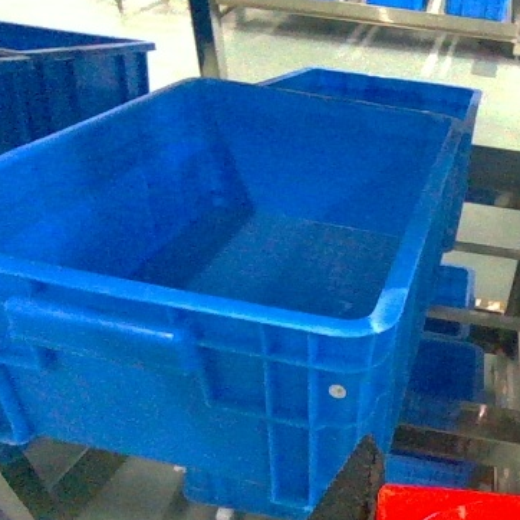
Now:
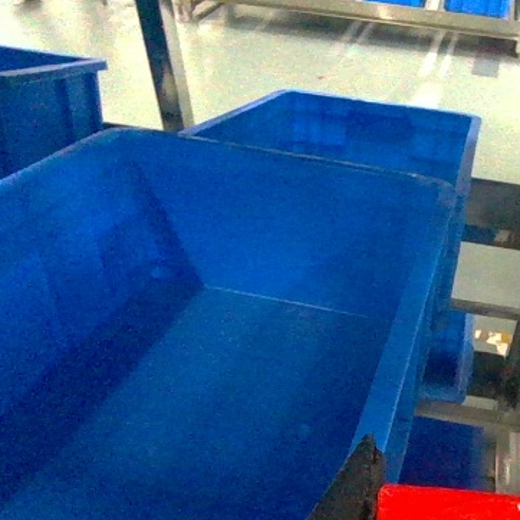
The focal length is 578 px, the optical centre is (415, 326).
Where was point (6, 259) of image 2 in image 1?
[121, 164]
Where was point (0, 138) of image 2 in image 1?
[73, 102]
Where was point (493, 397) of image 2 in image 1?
[492, 350]
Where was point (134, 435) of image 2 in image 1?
hidden
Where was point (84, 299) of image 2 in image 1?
[166, 211]
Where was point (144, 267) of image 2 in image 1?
[206, 196]
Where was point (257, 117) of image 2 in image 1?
[290, 86]
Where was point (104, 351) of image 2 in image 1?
[181, 252]
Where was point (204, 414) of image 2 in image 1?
[265, 295]
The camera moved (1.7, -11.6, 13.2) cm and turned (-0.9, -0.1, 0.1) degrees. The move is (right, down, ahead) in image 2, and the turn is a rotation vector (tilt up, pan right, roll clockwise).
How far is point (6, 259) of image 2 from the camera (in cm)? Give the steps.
Same point in image 1: (121, 164)
Lens distortion: small
Corrected for the turn = (121, 164) rotated by (0.9, 0.1, -0.1) degrees = (121, 155)
Shift in x = 121 - 6 = 115 px
Pixels from centre = 121 - 415 = -294 px
Depth = (focal length * move right - pixels from centre * move ahead) / shift = (578 * 1.7 - (-294) * 13.2) / 115 = (982.6 - (-3880.8)) / 115 = 4863.4 / 115 = 42.3 cm
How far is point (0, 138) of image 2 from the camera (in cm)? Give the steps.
Same point in image 1: (73, 102)
Lens distortion: small
Corrected for the turn = (73, 102) rotated by (0.9, 0.1, -0.1) degrees = (72, 92)
Shift in x = 72 - 0 = 72 px
Pixels from centre = 72 - 415 = -343 px
Depth = (focal length * move right - pixels from centre * move ahead) / shift = (578 * 1.7 - (-343) * 13.2) / 72 = (982.6 - (-4527.6)) / 72 = 5510.2 / 72 = 76.5 cm
